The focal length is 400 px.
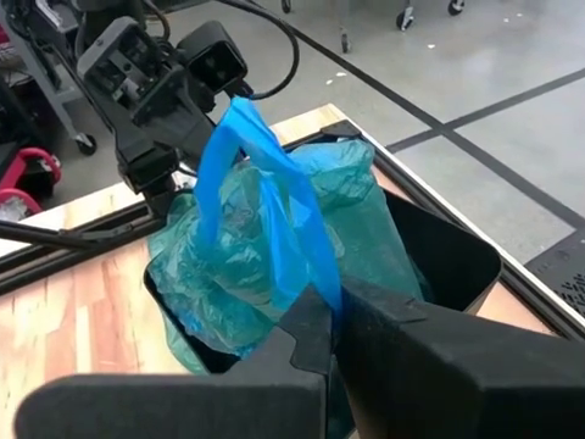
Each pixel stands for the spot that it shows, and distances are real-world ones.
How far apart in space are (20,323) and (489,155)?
6.302ft

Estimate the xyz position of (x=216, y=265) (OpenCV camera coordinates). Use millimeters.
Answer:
(-26, 15, 133)

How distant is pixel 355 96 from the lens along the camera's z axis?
2.44 metres

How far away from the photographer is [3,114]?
2347mm

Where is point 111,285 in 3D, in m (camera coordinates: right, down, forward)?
(-0.280, 0.103, 0.604)

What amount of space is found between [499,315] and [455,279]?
0.754 feet

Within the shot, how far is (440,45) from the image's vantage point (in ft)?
9.02

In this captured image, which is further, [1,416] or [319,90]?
[319,90]

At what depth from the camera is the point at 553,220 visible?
1.55m

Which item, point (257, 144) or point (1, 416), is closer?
point (257, 144)

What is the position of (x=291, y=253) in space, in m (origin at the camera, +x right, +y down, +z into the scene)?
(0.000, 0.010, 0.114)

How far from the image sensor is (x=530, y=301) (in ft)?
1.54

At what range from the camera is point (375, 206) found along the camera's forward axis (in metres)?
0.16

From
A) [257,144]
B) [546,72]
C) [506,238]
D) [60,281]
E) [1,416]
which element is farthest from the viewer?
[546,72]

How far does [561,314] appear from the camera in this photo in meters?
0.45

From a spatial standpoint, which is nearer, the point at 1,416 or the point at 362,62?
the point at 1,416

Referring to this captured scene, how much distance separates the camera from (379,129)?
7.043ft

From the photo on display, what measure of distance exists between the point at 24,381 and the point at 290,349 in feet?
1.97

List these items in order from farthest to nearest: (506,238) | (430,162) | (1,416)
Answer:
(430,162), (506,238), (1,416)

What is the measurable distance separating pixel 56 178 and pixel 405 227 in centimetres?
229.6

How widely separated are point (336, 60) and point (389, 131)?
39.14 inches

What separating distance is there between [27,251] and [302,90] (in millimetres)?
2189

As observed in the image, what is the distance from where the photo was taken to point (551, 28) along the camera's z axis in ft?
8.81
